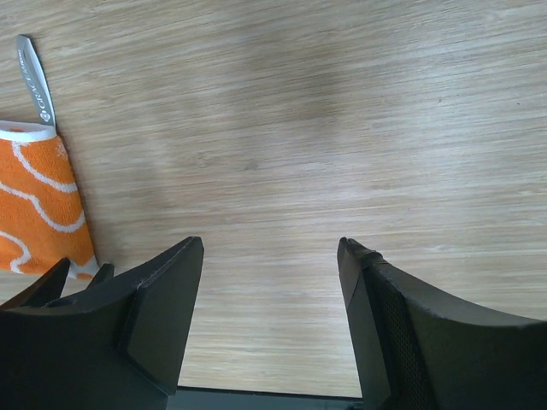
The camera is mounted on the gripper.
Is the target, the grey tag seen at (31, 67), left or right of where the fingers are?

Left.

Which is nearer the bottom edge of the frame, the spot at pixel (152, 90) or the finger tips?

The finger tips.

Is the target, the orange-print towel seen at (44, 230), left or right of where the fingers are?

Left.

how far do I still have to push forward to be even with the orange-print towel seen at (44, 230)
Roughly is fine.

7 centimeters.

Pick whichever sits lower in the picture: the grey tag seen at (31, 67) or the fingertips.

The fingertips.

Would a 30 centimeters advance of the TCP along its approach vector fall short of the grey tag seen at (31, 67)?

No.

